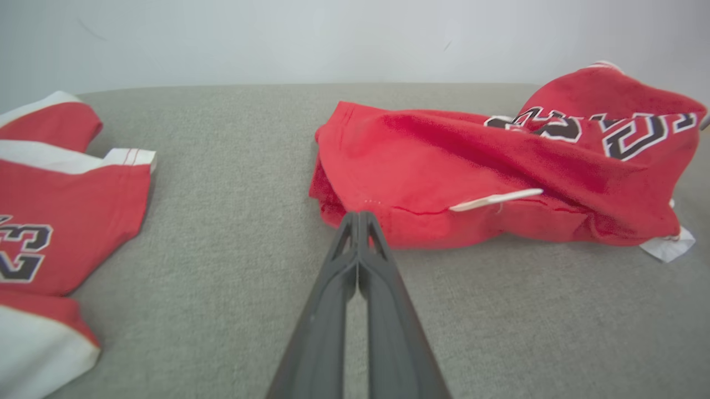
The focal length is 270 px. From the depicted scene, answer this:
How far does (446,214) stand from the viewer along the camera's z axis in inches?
6.38

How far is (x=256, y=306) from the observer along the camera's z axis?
14.9 centimetres

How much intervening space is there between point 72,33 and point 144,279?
1.422 ft

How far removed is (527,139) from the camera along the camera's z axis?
0.179 meters

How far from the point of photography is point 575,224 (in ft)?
0.591

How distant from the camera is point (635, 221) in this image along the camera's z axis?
0.560ft

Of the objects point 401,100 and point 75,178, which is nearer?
point 75,178

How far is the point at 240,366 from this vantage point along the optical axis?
131 mm

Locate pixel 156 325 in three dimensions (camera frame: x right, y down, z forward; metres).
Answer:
(-0.103, 0.071, 0.138)

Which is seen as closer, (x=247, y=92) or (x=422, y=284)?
(x=422, y=284)

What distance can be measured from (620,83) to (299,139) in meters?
0.276

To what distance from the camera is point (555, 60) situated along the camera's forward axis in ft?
1.953

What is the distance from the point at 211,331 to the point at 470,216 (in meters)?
0.161

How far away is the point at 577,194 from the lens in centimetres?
17.5

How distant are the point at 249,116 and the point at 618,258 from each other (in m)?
0.341

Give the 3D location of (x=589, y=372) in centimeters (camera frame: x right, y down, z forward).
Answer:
(13.8, 10.6, 14.9)

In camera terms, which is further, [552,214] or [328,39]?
[328,39]
